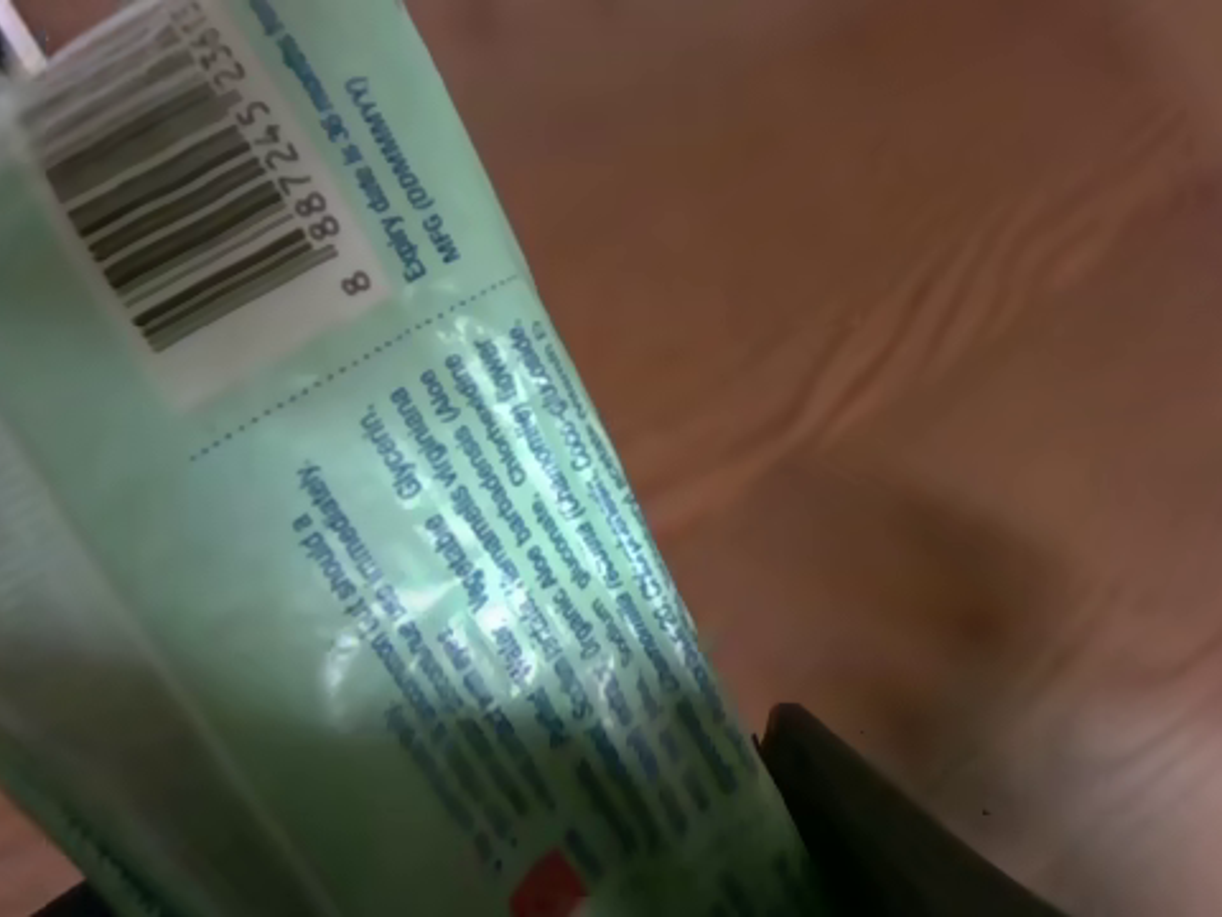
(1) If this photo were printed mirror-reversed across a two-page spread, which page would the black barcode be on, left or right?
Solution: right
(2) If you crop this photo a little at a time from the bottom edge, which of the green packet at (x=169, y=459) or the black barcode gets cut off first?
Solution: the green packet
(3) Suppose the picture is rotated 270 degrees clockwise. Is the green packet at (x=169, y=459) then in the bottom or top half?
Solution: bottom
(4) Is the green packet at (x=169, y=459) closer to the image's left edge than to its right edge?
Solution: yes
